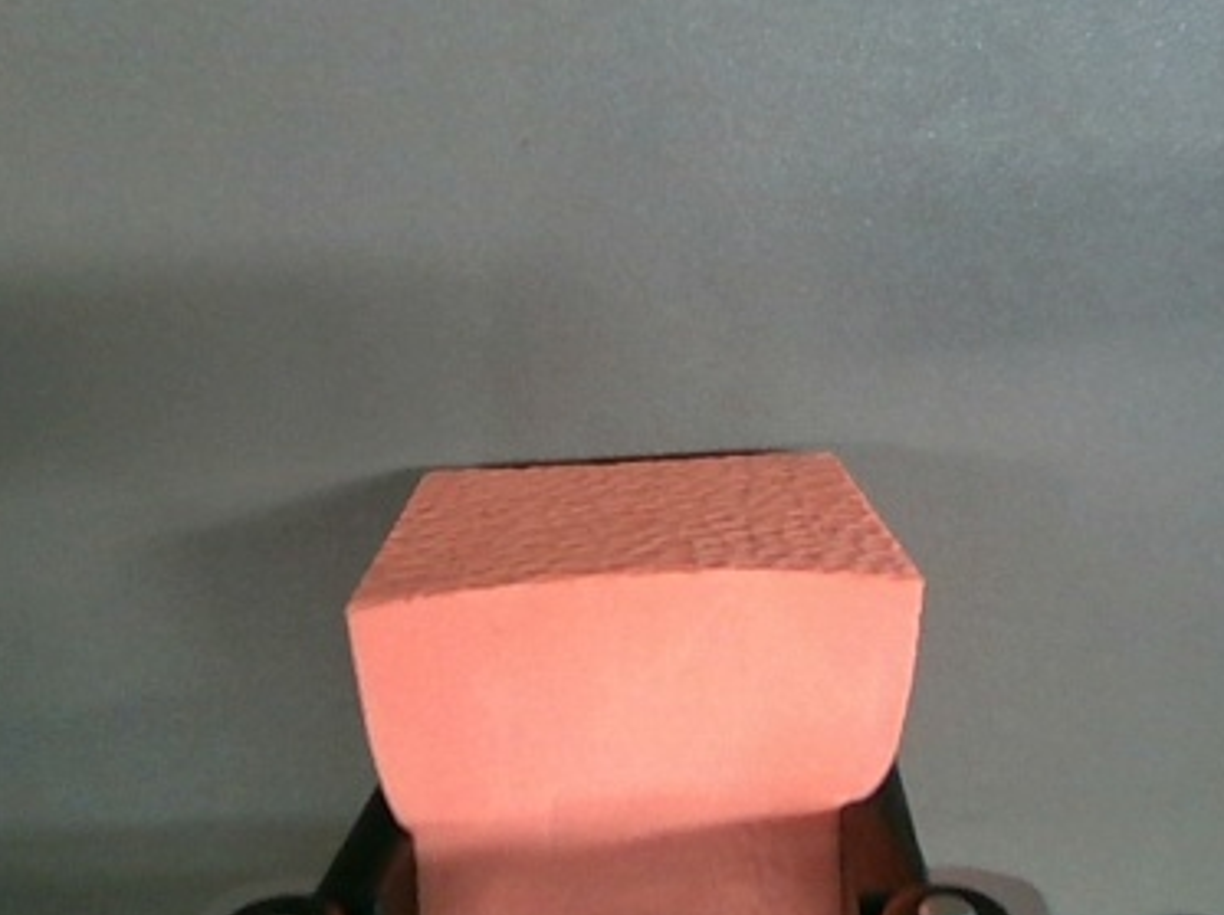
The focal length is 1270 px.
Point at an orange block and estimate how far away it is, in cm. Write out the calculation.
Position in the image: (634, 673)
Edge pixels: (396, 806), (881, 778)
Span in pixels = √((881 - 396)² + (806 - 778)²) = 486 px
True span ≈ 5.2 cm
Depth = focal length × true span / span in pixels = 1270 × 5.2 / 486 = 13.6 cm
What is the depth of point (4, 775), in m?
0.202
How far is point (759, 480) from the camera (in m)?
0.180
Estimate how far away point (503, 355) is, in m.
0.200
